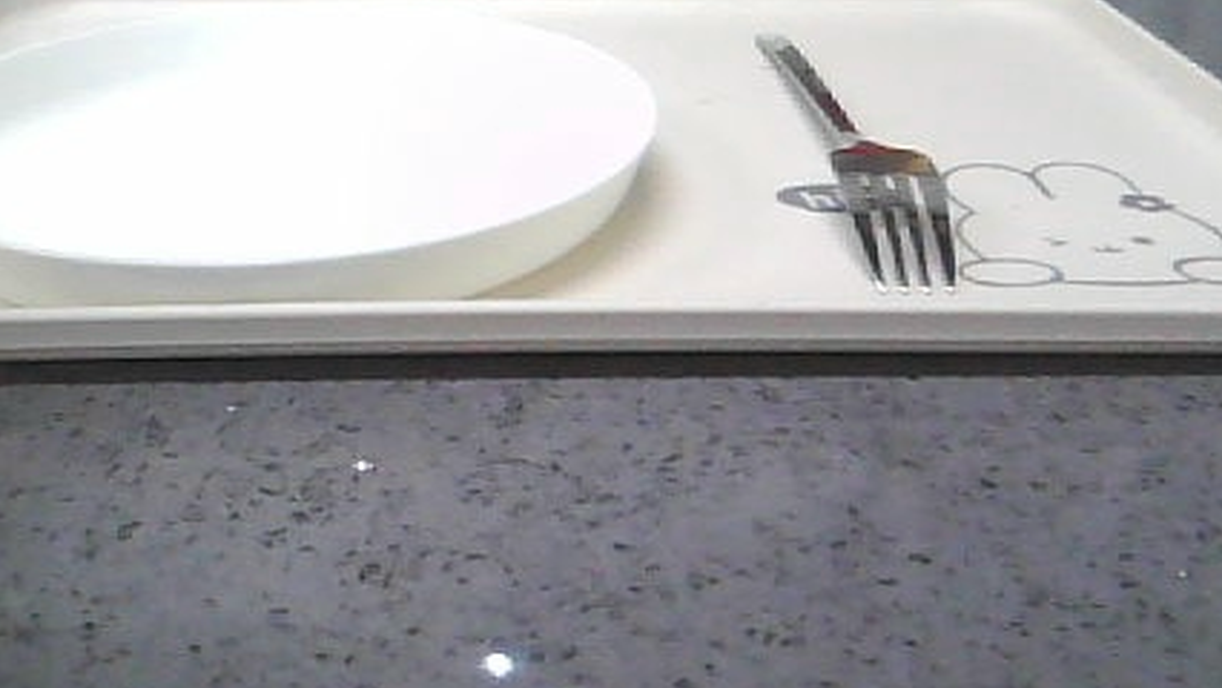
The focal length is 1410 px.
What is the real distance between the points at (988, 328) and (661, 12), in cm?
26.0
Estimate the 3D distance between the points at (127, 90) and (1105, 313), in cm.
27.2
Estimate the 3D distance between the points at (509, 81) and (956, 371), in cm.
18.0
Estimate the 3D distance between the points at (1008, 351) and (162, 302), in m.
0.16
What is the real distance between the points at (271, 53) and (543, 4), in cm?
11.9
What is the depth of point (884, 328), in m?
0.27
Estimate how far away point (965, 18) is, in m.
0.50
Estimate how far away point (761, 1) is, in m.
0.51
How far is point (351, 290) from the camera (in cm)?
26.9
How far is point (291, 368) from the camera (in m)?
0.28
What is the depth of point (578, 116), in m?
0.39
